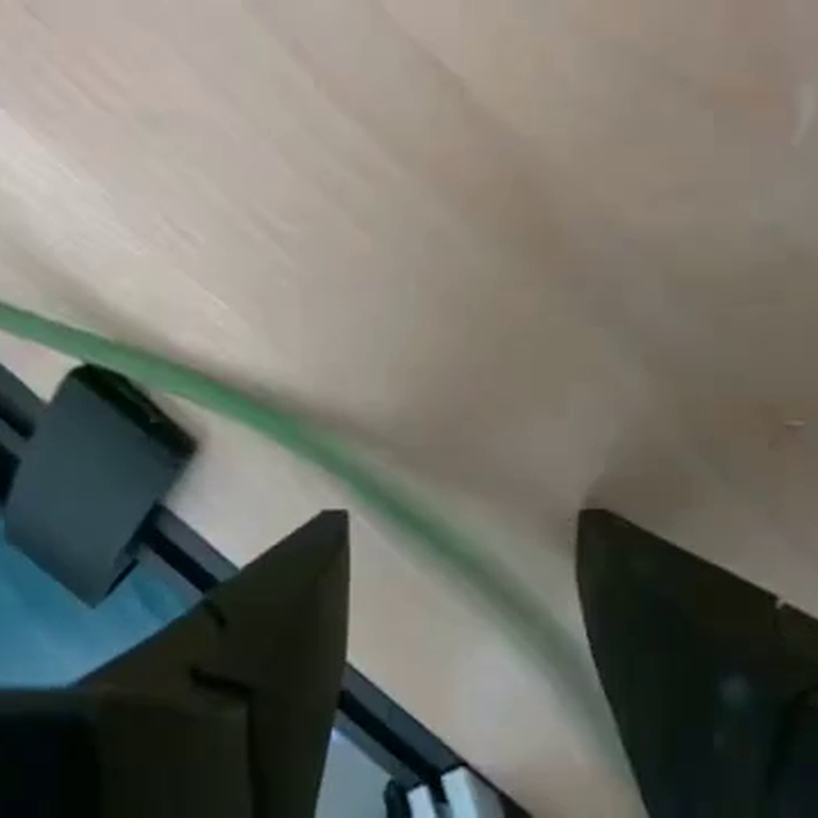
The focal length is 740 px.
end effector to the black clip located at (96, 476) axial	2 cm.
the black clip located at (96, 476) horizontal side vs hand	Left.
